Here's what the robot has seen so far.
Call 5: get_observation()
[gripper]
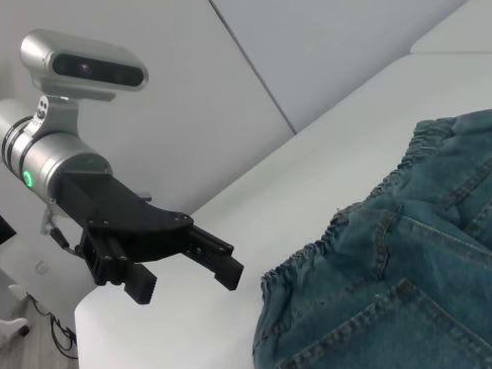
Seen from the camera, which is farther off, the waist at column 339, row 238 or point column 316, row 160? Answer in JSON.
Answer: {"answer": "point column 316, row 160"}
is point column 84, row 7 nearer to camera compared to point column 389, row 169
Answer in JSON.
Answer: {"answer": false}
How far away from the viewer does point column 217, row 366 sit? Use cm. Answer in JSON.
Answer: {"answer_cm": 51.0}
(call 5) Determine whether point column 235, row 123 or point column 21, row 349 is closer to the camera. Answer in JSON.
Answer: {"answer": "point column 235, row 123"}
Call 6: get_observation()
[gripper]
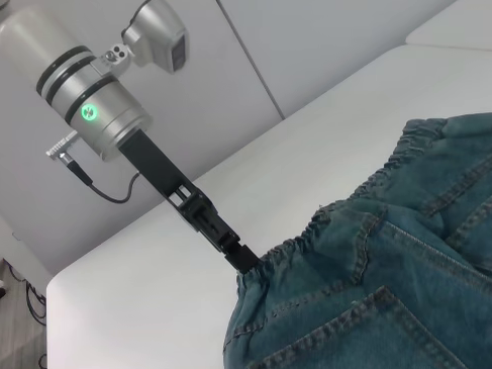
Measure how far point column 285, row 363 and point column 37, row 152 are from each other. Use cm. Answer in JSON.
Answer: {"answer_cm": 49.8}
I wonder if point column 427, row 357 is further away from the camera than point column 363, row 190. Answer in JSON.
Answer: {"answer": false}
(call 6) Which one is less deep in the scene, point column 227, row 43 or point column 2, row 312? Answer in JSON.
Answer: {"answer": "point column 227, row 43"}
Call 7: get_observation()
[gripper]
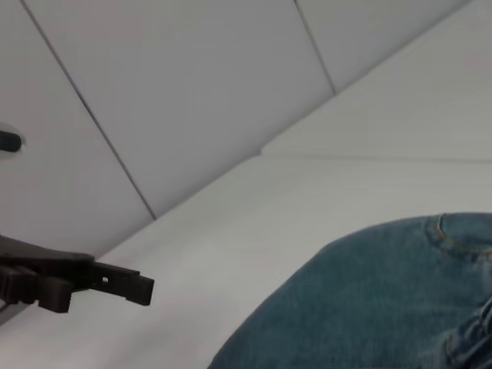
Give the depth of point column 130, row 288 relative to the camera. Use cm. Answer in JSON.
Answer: {"answer_cm": 44.4}
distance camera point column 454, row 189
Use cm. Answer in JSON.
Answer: {"answer_cm": 57.0}
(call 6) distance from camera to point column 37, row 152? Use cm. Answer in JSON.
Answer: {"answer_cm": 78.6}
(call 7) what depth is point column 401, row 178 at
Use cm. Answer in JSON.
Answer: {"answer_cm": 64.4}
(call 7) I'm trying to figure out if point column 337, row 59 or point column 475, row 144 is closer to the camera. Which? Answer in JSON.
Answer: {"answer": "point column 475, row 144"}
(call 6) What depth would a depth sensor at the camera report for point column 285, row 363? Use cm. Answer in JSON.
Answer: {"answer_cm": 41.8}
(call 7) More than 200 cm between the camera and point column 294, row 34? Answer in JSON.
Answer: {"answer": false}
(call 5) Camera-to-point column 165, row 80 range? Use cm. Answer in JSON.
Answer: {"answer_cm": 81.6}
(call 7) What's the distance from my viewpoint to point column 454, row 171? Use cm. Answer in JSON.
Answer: {"answer_cm": 60.2}
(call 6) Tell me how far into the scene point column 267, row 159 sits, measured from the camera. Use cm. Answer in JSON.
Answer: {"answer_cm": 77.2}
